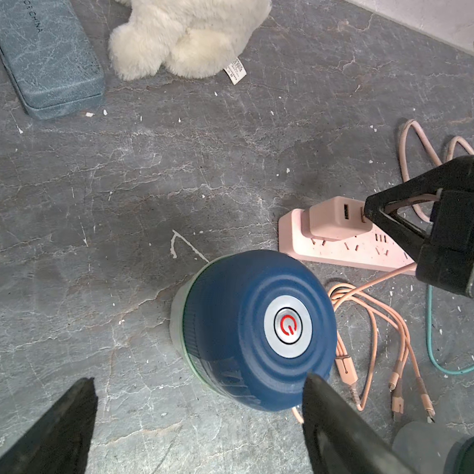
my fingertips and the pink power strip: how far apart? In meters, please. No need to be exact.
=> 0.27 m
